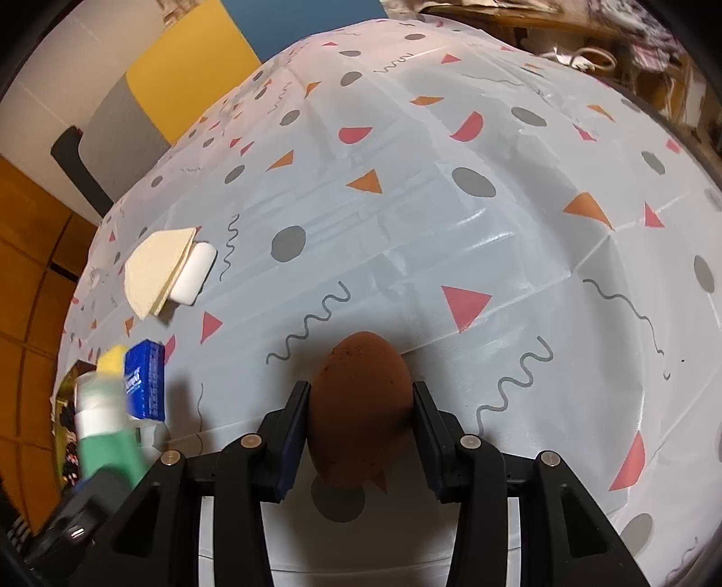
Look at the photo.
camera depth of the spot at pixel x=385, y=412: 10.1cm
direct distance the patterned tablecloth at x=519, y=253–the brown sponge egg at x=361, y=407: 11.7cm
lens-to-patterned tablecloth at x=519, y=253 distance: 13.4cm
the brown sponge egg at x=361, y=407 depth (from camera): 10.0cm
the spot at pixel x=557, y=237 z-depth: 12.5cm
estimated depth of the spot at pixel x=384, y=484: 11.9cm
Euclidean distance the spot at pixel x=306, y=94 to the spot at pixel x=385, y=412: 37.1cm
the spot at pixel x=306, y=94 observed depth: 27.0cm
